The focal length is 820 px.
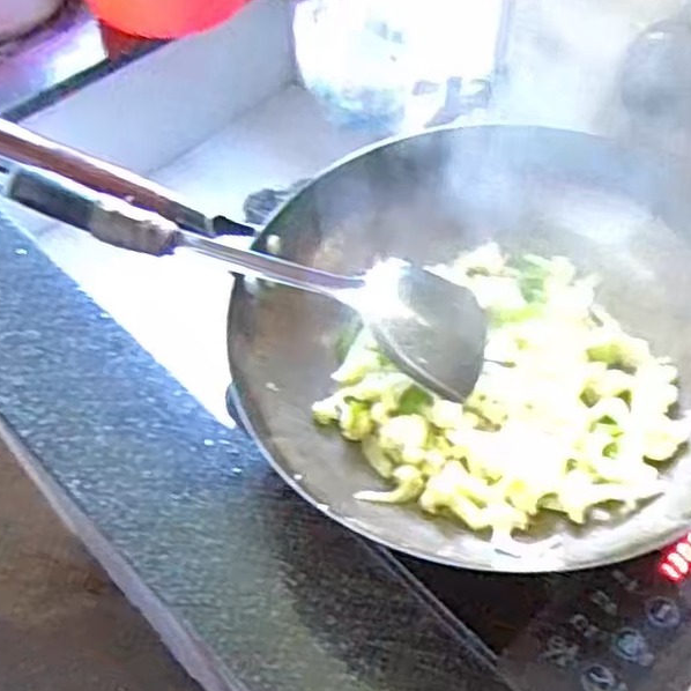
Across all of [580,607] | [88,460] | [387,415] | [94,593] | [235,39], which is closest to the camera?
[580,607]

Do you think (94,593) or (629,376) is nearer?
(629,376)

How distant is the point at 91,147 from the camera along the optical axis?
1020 millimetres

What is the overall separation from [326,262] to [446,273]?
106 millimetres

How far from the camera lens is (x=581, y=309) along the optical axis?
0.571 m

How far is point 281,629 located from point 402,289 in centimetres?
23.8

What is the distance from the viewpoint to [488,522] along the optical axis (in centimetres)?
48.4

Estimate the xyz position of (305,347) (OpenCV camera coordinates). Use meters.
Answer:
(-0.027, 0.002, 0.560)

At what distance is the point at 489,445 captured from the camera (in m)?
0.517

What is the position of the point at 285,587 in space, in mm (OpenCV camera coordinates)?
(-39, 161, 538)

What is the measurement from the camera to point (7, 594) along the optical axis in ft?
4.448

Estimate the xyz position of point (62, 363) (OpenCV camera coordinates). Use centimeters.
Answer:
(-22.2, 1.5, 65.9)

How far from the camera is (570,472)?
49.7cm

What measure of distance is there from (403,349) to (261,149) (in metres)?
0.750

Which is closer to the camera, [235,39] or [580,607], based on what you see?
[580,607]

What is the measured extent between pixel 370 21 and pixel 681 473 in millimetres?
572

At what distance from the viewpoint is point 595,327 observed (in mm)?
562

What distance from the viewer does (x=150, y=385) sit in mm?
634

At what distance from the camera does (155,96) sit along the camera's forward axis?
1.057 metres

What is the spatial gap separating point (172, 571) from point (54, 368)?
0.206 metres

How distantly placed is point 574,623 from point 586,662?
0.023 metres

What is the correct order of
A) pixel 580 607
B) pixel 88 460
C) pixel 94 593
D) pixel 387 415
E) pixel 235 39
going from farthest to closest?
pixel 94 593 > pixel 235 39 > pixel 88 460 > pixel 387 415 > pixel 580 607
